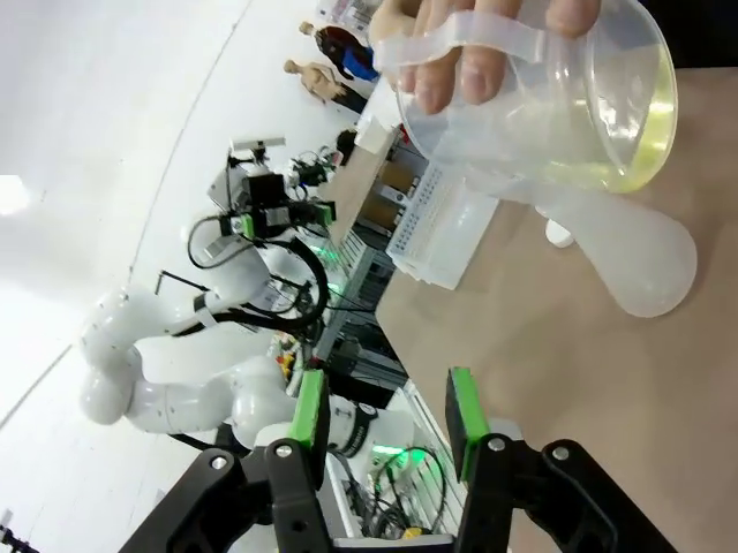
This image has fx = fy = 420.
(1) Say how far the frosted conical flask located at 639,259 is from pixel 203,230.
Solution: 0.566 metres
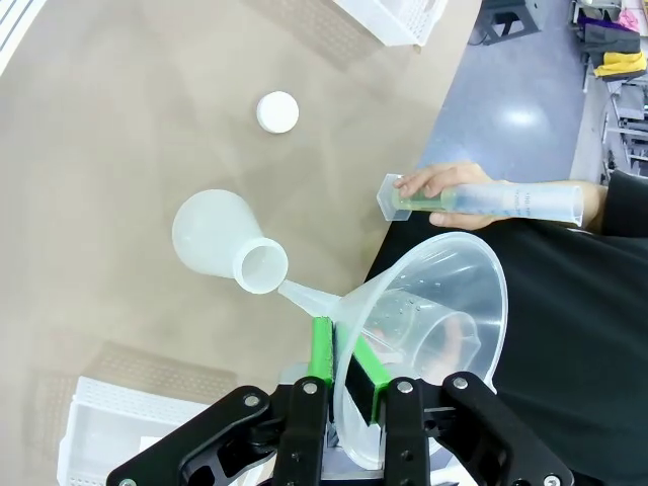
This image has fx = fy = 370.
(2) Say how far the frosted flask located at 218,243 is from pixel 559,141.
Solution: 3.325 metres
